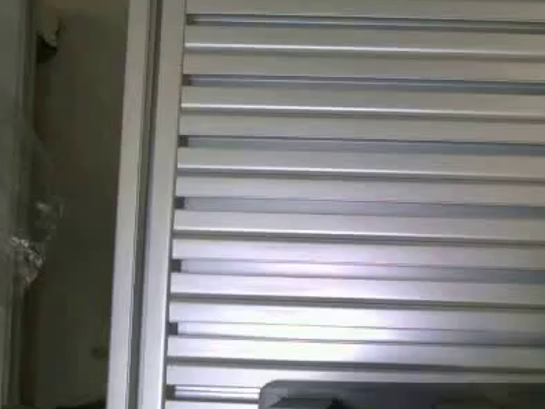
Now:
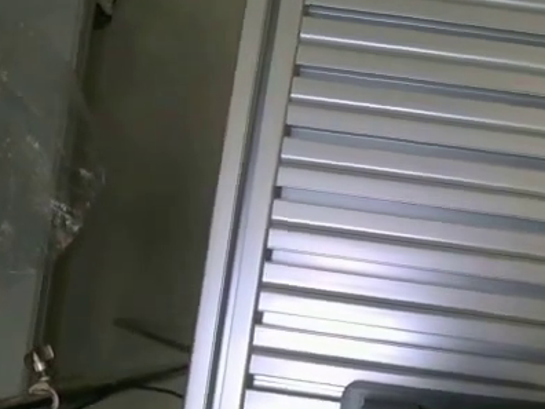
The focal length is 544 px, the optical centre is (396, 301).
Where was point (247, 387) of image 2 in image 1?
[166, 398]
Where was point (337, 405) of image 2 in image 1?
[256, 407]
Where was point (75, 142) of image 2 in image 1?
[29, 177]
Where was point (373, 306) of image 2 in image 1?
[286, 305]
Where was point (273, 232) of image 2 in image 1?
[177, 242]
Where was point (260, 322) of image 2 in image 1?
[175, 333]
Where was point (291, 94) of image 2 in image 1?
[181, 104]
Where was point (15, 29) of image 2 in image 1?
out of view
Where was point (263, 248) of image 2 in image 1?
[169, 259]
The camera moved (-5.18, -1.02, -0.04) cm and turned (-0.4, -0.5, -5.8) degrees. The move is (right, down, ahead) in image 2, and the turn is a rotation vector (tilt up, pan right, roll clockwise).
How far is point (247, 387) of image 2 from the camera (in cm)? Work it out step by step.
Match in image 1: (166, 398)
Lens distortion: small
Corrected for the turn = (166, 398) rotated by (0.4, 0.5, 5.8) degrees = (163, 370)
Disparity in x = 163 - 247 = -84 px
Pixels from centre = 163 - 396 = -233 px
Depth = (focal length * move right - pixels from centre * move ahead) / disparity = (544 * (-5.18) - (-233) * (-0.04)) / (-84) = (-2817.92 - 9.32) / (-84) = -2827.24 / (-84) = 33.7 cm
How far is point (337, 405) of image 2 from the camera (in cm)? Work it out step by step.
Match in image 1: (256, 407)
Lens distortion: small
Corrected for the turn = (256, 407) rotated by (0.4, 0.5, 5.8) degrees = (251, 388)
Disparity in x = 251 - 337 = -86 px
Pixels from centre = 251 - 396 = -145 px
Depth = (focal length * move right - pixels from centre * move ahead) / disparity = (544 * (-5.18) - (-145) * (-0.04)) / (-86) = (-2817.92 - 5.8) / (-86) = -2823.72 / (-86) = 32.8 cm
